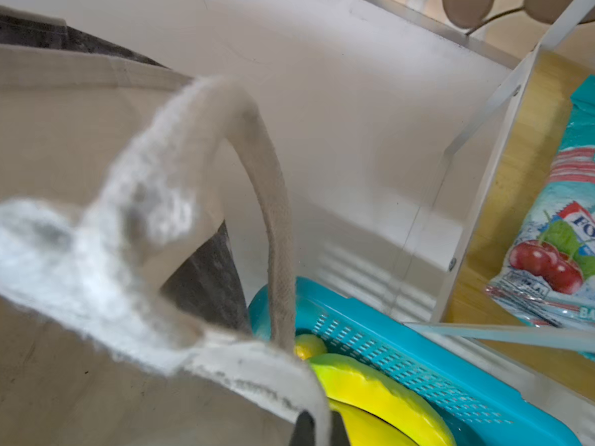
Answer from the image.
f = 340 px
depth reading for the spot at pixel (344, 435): 8.0 cm
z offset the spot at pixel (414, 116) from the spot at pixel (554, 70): 18.3 cm
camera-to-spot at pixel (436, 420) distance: 28.4 cm
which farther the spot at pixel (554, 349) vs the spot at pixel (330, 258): The spot at pixel (330, 258)
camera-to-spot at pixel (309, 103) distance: 41.5 cm
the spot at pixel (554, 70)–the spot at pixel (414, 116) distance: 18.8 cm
